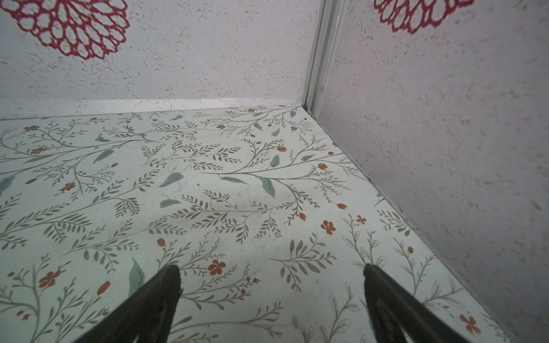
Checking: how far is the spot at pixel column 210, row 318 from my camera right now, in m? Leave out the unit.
0.153
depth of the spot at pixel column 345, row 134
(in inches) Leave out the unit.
16.7
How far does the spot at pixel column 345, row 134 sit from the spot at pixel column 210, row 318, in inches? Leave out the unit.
15.3
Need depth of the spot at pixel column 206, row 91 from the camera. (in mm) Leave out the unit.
445
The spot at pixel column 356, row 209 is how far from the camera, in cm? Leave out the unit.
24.6
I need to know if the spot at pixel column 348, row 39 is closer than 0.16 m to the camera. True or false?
False
